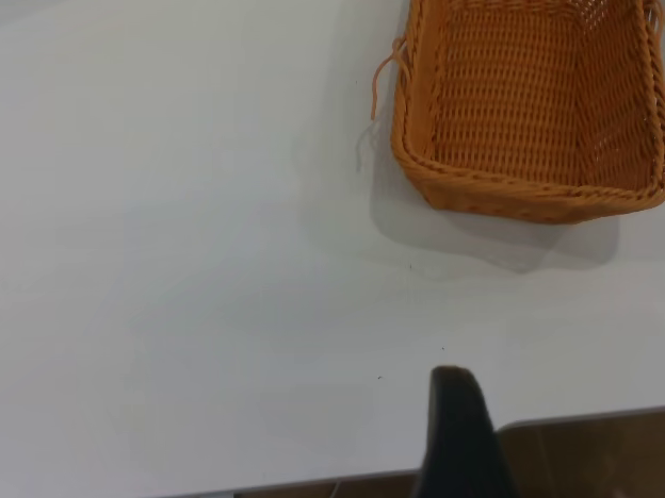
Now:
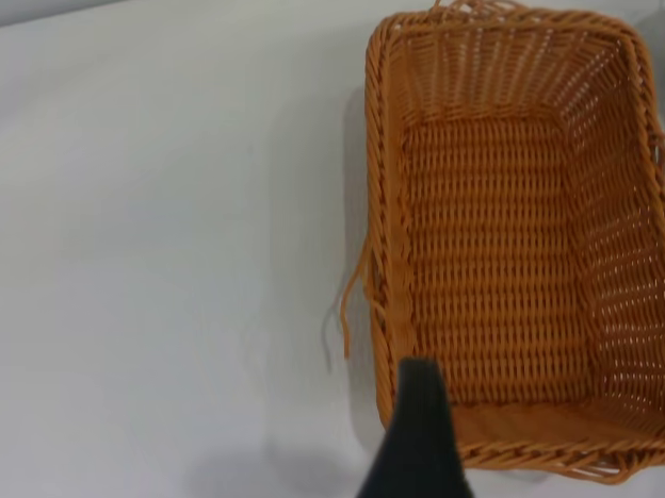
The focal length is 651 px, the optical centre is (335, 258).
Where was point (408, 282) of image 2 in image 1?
[434, 112]
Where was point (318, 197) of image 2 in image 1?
[370, 52]
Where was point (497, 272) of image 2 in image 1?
[510, 114]
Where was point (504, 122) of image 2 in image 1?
[533, 15]
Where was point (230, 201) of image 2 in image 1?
[299, 46]
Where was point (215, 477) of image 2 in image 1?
[254, 226]
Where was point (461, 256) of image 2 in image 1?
[482, 100]
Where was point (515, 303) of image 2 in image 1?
[521, 136]
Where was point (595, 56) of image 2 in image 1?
out of view
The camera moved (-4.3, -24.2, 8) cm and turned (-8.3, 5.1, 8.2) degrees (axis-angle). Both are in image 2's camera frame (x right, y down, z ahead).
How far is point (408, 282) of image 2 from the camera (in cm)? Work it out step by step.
Match in image 1: (434, 112)
Lens distortion: small
Without the rotation = (434, 112) rotated by (8.3, -5.1, -8.2) degrees = (349, 2)
Disparity in y = 2 - 282 = -280 px
Pixels from centre = 2 - 258 = -256 px
Depth = (focal length * move down - pixels from centre * move ahead) / disparity = (651 * (-24.2) - (-256) * 8) / (-280) = (-15754.2 - (-2048)) / (-280) = -13706.2 / (-280) = 49.0 cm
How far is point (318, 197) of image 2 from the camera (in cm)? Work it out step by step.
Match in image 1: (370, 52)
Lens distortion: small
Without the rotation = (370, 52) rotated by (8.3, -5.1, -8.2) degrees = (274, -56)
Disparity in y = -56 - 197 = -253 px
Pixels from centre = -56 - 258 = -314 px
Depth = (focal length * move down - pixels from centre * move ahead) / disparity = (651 * (-24.2) - (-314) * 8) / (-253) = (-15754.2 - (-2512)) / (-253) = -13242.2 / (-253) = 52.3 cm
